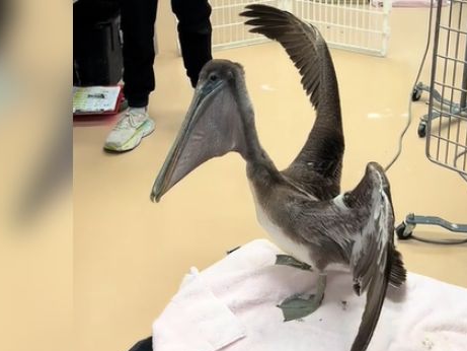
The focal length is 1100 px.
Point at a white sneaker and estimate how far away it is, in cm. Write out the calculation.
Pixel: (129, 131)
Edges: (106, 149), (149, 117)
Size in pixels = √((149 − 106)² + (149 − 117)²) = 54 px
Actual size ≈ 20.9 cm
Distance = focal length × actual size ÷ size in pixels = 1100 × 20.9 ÷ 54 = 425.7 cm
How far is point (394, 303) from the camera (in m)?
3.316
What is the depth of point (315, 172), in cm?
337.1
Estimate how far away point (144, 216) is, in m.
3.791
